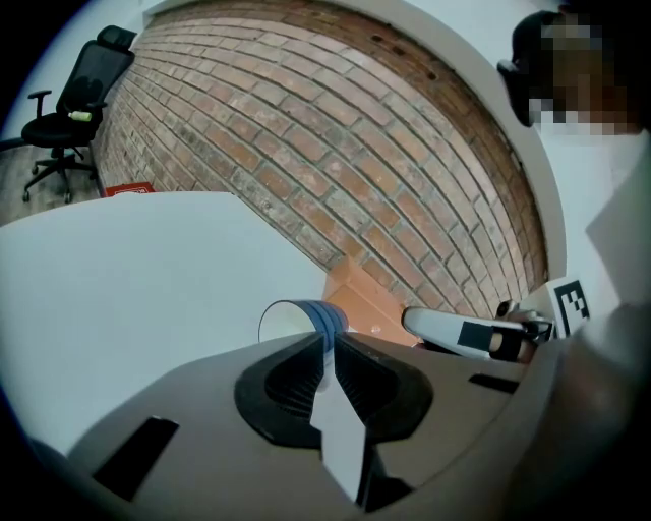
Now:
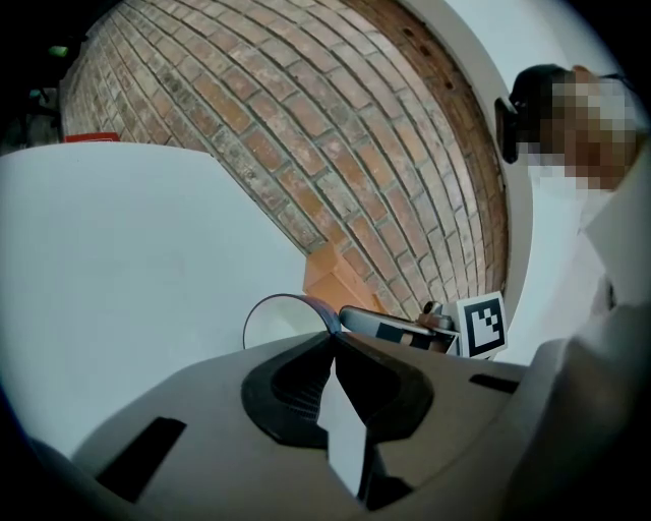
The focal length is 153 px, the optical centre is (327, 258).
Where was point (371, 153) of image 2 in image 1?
[371, 164]
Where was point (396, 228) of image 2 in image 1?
[412, 232]
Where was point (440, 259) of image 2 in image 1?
[469, 257]
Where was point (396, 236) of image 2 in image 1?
[414, 240]
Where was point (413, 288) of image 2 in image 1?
[445, 293]
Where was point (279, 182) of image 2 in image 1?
[292, 208]
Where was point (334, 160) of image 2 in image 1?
[337, 178]
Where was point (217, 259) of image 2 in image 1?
[237, 279]
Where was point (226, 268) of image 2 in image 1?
[245, 285]
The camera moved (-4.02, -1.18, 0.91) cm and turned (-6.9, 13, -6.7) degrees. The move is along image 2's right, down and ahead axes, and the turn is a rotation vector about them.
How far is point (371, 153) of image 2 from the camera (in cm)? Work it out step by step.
Same point in image 1: (371, 164)
Lens distortion: too large to triangulate
Estimated depth ≈ 29.8 cm
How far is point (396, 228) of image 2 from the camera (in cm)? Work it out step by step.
Same point in image 1: (412, 232)
Lens distortion: too large to triangulate
Estimated depth ≈ 38.1 cm
